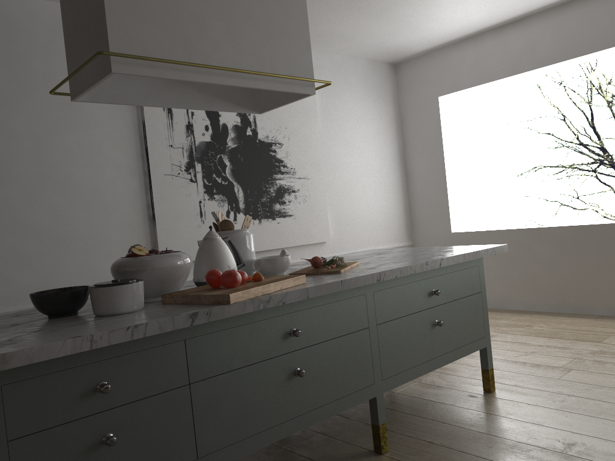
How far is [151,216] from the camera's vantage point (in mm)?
3476

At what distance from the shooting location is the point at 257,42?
2.12 meters

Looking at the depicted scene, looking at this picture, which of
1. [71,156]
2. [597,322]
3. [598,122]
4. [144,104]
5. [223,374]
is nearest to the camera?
[223,374]

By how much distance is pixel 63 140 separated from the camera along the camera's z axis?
314 cm

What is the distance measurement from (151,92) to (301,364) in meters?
1.28

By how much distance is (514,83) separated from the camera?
4.79 m

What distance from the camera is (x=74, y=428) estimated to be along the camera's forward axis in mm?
1330

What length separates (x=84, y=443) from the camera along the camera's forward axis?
135 centimetres

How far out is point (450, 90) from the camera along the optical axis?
4.81 m

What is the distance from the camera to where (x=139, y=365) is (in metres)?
1.45

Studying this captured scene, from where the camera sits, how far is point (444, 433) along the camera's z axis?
2218 mm

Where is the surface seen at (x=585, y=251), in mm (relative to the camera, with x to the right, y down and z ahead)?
(2128, 163, 4072)

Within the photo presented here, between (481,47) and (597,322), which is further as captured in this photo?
(481,47)

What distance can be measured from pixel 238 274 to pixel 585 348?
250 cm

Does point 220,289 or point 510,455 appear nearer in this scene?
point 220,289

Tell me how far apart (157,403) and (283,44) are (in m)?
1.49

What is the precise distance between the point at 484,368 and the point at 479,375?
0.30m

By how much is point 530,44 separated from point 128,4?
350 centimetres

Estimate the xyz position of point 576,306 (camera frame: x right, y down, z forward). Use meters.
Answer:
(2.10, 0.59, 4.16)

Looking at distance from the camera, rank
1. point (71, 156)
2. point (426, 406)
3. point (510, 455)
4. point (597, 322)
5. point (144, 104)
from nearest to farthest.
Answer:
1. point (510, 455)
2. point (144, 104)
3. point (426, 406)
4. point (71, 156)
5. point (597, 322)

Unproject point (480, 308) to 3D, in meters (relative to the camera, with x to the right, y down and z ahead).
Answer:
(0.84, 0.38, 2.60)

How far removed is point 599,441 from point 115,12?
2307 millimetres

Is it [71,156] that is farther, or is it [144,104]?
[71,156]
